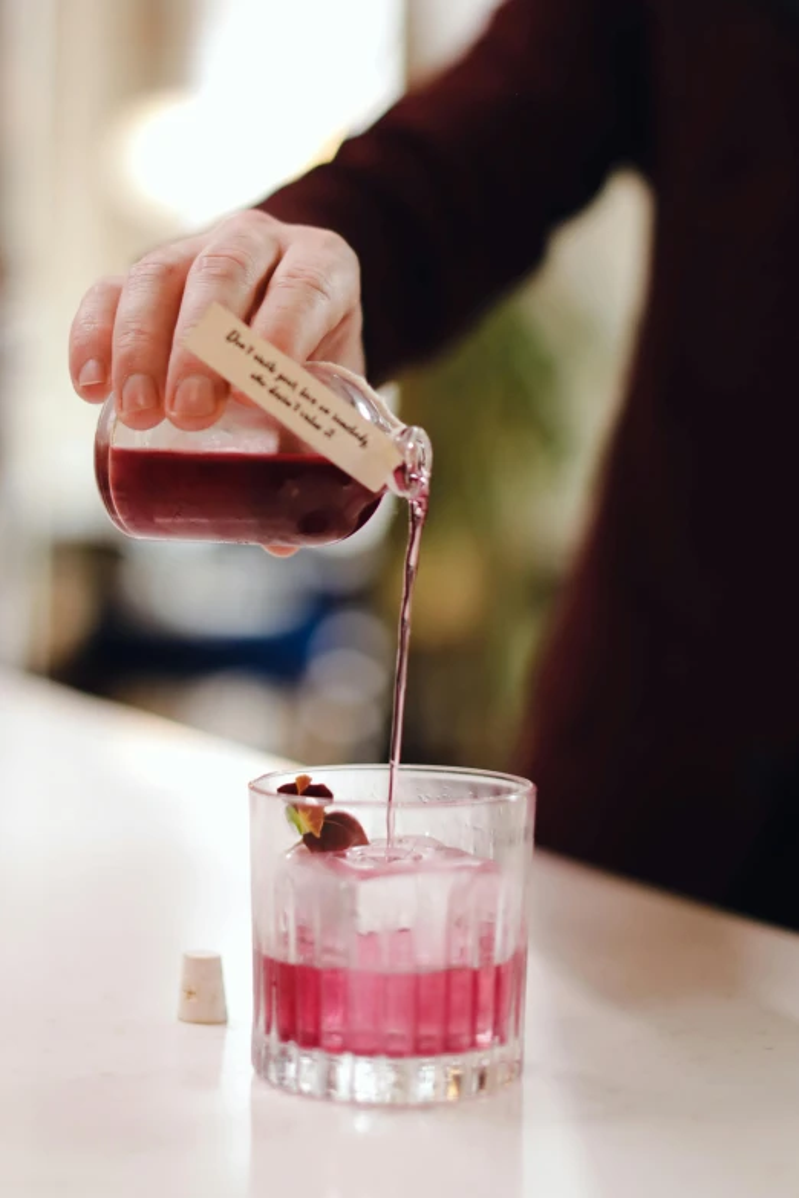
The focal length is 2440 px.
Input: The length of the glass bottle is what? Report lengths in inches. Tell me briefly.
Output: Looks like 4.0 in.
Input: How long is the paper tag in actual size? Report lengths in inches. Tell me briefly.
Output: Around 2.6 in, longest side.
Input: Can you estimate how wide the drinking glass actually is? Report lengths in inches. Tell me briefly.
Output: Around 3.0 in, I'd say.
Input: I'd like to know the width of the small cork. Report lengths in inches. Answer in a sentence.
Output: I'd put it at 0.5 in.
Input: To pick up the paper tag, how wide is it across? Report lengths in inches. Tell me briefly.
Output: About 0.6 in, judging by the image.
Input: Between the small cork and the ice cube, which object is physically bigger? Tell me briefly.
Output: The ice cube, at its longest.
